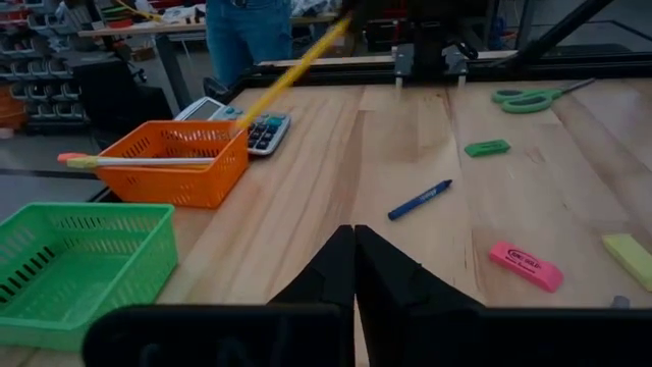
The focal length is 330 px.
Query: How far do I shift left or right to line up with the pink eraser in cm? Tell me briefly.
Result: 14.7 centimeters to the right or so.
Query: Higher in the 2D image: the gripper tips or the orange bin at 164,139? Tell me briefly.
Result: In the 2D image, the orange bin at 164,139 appears higher than the gripper tips.
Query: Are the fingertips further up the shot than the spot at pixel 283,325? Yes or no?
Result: Yes.
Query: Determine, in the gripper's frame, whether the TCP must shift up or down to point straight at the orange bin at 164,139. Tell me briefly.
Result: Go down.
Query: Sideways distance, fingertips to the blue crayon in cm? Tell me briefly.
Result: My estimate is 6.3 centimeters to the right.
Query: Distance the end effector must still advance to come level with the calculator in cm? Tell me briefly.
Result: Roughly 37.4 centimeters.
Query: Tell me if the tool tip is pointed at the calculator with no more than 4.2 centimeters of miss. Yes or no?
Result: no
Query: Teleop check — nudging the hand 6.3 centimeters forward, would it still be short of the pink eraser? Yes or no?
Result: yes
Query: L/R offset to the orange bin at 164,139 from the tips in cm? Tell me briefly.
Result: Probably 22.8 centimeters to the left.
